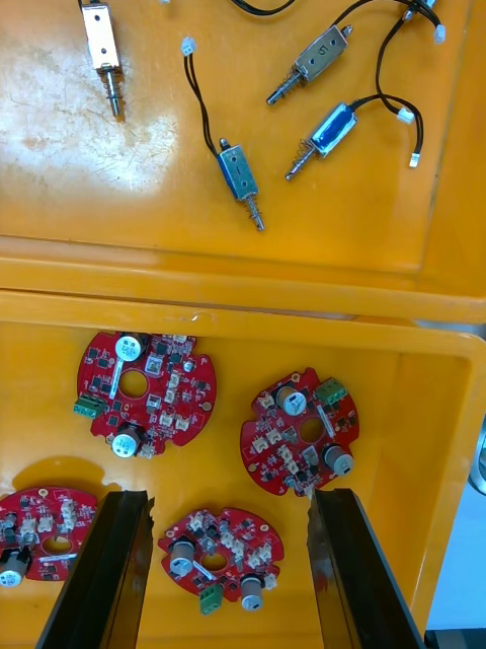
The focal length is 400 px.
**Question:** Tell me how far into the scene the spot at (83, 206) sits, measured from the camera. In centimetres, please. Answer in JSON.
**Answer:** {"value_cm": 23.9}

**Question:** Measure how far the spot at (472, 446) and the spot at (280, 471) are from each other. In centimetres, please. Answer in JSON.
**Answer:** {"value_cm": 12.2}

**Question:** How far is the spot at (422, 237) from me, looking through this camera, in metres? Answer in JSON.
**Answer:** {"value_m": 0.271}

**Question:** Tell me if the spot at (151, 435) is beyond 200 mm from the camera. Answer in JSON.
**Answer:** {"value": true}

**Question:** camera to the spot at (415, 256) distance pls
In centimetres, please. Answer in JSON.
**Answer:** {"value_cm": 27.3}

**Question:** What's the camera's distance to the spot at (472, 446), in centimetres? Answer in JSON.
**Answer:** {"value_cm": 23.6}

